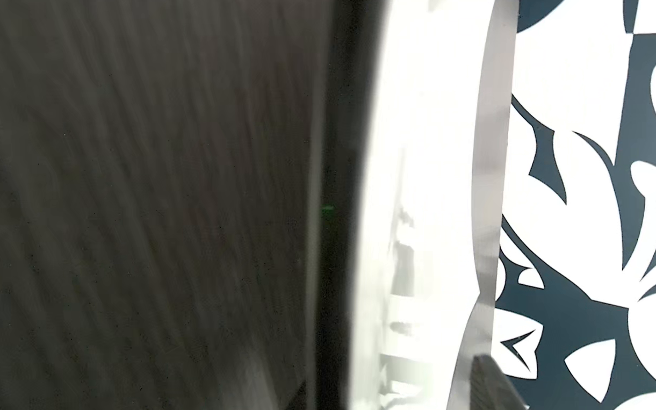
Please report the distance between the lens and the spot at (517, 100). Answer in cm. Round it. 40 cm.
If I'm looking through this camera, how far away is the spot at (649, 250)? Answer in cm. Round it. 38 cm.
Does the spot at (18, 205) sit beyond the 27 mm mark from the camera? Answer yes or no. Yes.
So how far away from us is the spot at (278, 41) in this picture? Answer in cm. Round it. 9 cm.
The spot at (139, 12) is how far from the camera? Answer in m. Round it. 0.07 m.
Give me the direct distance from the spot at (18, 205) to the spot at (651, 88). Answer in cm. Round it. 48 cm.
